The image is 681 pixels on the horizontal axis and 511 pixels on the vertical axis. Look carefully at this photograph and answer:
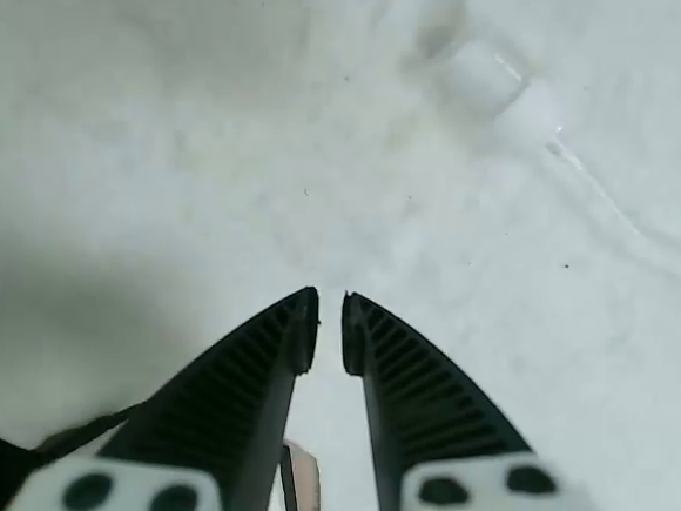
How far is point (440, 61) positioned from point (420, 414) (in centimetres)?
12.0

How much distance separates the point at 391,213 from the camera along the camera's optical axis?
0.191m

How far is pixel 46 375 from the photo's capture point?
0.221 meters

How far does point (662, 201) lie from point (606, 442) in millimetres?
111

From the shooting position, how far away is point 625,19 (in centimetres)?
16.4

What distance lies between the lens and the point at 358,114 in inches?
6.99

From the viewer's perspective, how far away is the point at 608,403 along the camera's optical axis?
22.4cm

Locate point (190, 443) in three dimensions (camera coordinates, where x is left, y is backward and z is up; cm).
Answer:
(2.4, -8.7, -3.0)

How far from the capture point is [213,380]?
0.102 m

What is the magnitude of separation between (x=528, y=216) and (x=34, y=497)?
0.552ft

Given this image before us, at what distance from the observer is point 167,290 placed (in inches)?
8.08

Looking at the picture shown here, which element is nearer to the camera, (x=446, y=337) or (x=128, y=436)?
(x=128, y=436)

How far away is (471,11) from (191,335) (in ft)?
0.509

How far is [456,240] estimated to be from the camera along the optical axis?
0.195 meters

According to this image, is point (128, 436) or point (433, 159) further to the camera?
point (433, 159)

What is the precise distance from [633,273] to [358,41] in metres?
0.133

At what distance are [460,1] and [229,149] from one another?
89 millimetres

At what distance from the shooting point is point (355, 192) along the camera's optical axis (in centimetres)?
18.8

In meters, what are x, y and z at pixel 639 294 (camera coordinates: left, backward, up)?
(-0.116, -0.203, -0.015)

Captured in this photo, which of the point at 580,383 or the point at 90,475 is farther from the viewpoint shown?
the point at 580,383

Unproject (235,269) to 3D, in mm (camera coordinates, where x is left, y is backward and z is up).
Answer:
(40, -201, -5)
